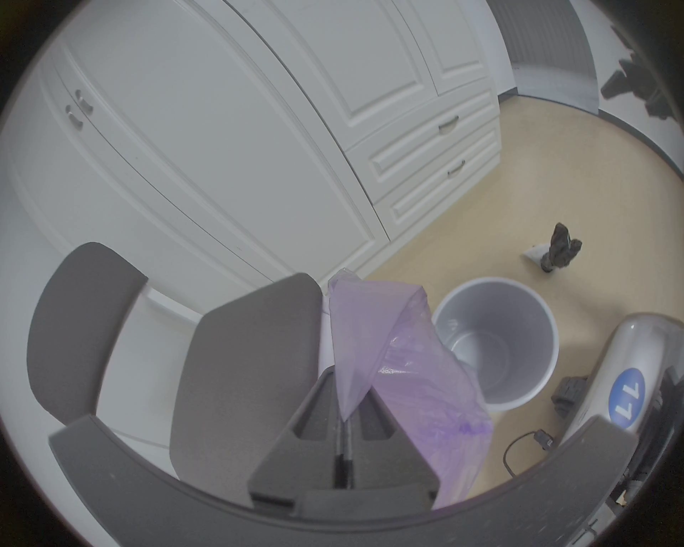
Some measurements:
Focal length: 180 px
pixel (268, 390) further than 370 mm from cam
Nope.
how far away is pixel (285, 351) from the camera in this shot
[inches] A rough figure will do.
It's 7 in away.
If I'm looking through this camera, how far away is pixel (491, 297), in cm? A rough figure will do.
I'd estimate 31 cm.
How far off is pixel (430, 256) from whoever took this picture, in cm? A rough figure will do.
That's 65 cm.
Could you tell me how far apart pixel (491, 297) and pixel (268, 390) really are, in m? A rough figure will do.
Estimated: 0.41 m.
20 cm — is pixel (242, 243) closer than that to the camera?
Nope.
